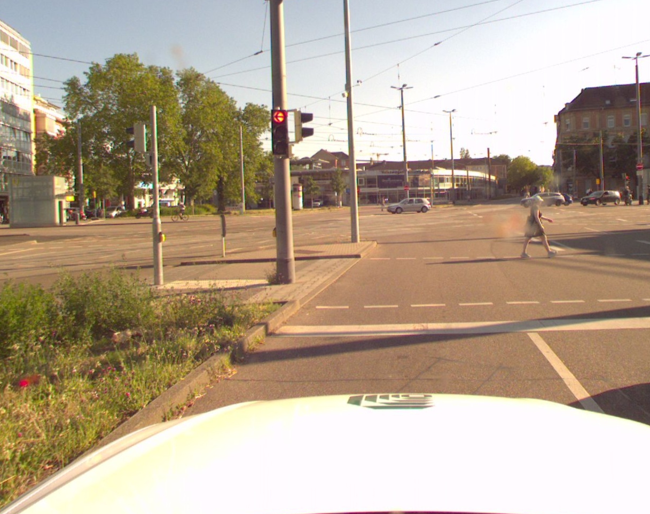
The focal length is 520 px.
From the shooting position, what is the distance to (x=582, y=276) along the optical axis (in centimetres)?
956

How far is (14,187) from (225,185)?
37.5m

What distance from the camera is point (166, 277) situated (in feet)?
38.4

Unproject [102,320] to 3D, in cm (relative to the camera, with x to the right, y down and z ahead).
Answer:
(-248, 68, 635)

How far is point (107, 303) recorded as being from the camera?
251 inches

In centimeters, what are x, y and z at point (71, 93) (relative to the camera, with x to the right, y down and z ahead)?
(-3005, -1961, 6453)

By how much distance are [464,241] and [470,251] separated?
11.8 ft

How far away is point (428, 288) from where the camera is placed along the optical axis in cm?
884

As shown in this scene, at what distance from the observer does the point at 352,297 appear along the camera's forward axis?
8239mm

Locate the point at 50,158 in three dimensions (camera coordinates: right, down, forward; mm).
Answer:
(-30345, -11185, 61200)

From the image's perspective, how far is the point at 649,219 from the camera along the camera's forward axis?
26.2 metres

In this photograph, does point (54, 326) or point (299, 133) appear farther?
point (299, 133)

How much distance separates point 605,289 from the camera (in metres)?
8.07

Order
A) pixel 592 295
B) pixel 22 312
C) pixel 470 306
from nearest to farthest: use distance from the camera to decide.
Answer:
1. pixel 22 312
2. pixel 470 306
3. pixel 592 295

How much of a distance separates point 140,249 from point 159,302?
13.4 meters

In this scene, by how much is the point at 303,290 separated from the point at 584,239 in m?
12.8

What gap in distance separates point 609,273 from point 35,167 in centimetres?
6452

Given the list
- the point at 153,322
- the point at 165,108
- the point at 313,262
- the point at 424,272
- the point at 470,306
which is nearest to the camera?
the point at 153,322

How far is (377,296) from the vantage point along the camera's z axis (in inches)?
324

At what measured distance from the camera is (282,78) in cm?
938

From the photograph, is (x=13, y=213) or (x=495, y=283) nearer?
(x=495, y=283)

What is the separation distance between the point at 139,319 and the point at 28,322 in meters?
1.09

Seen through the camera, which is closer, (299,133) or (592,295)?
(592,295)
